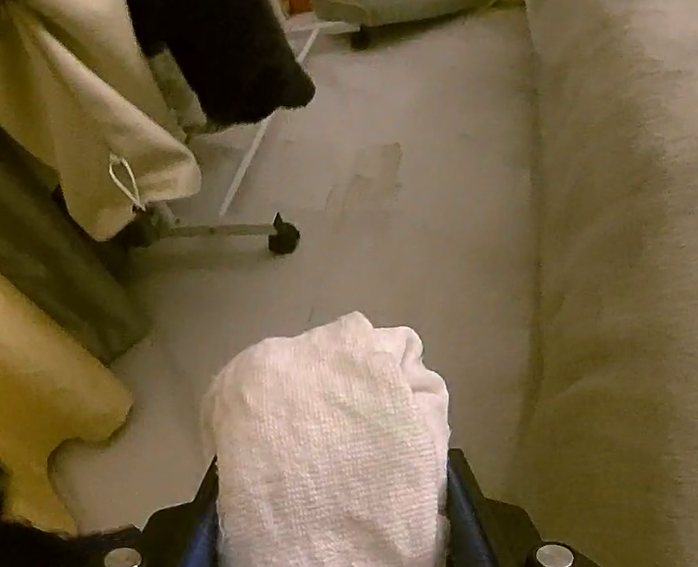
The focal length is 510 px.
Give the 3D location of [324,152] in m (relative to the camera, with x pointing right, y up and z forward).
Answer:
(-0.044, 0.239, 0.900)

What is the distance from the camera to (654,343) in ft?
0.557

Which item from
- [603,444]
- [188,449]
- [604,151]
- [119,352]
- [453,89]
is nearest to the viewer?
[603,444]

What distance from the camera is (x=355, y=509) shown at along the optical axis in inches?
3.58

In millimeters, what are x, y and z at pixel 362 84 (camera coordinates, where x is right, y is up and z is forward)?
(31, 425, 1016)

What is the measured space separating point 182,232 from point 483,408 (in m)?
0.532

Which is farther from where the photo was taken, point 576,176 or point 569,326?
point 576,176

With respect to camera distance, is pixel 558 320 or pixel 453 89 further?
pixel 453 89

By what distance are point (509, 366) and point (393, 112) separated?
56.5cm

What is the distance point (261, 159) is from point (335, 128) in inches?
6.00

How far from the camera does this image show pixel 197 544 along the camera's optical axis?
3.10 inches

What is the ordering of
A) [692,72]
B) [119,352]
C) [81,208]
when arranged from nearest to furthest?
[692,72]
[81,208]
[119,352]

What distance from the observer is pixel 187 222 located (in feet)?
2.699

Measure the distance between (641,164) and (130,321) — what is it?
27.20 inches

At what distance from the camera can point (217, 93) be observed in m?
0.496

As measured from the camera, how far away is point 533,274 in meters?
0.643

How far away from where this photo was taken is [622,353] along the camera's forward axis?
0.192 metres

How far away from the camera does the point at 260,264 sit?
77.2 cm

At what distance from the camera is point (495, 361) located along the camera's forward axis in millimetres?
587

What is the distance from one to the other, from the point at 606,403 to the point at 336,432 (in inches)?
5.98

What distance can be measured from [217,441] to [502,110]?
896 mm

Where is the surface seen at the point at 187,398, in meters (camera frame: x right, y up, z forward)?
(-0.224, -0.156, 0.661)

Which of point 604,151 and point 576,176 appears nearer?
point 604,151
